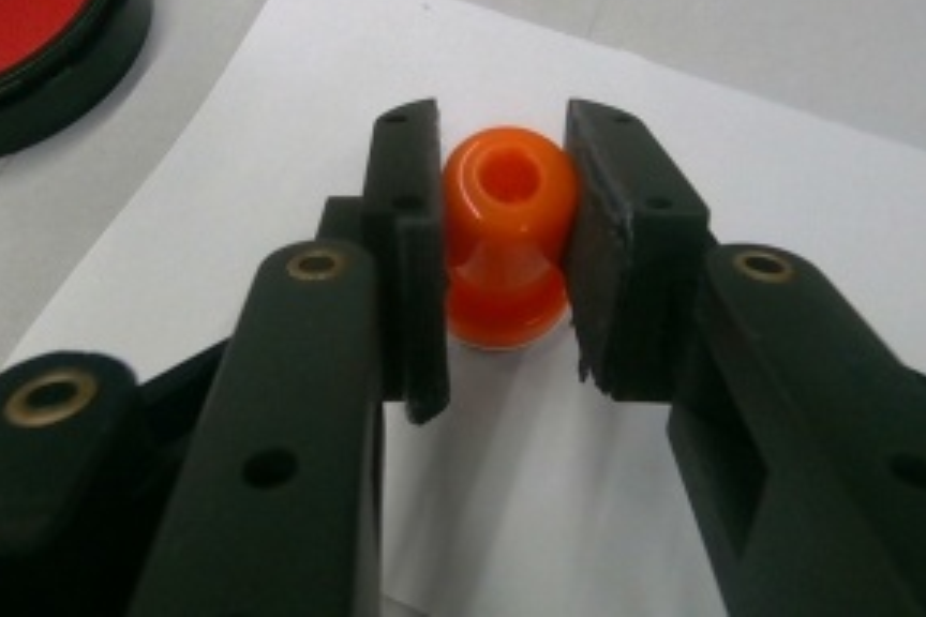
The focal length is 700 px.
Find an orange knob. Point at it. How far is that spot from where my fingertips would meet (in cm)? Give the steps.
Where the fingertips would meet: at (484, 201), depth ≈ 10.8 cm
Orange knob: at (506, 171), depth ≈ 9.9 cm
Forward = object depth − fingertip depth = 9.9 − 10.8 = -0.9 cm
Right of the fingertips ≈ 0.3 cm
Down from the fingertips ≈ -0.4 cm
Straight-line distance = √(forward² + right² + down²) = √((-0.9)² + 0.3² + (-0.4)²) = 1.0 cm
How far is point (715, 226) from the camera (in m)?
0.123
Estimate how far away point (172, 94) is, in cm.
13.8
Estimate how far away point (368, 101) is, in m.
0.137
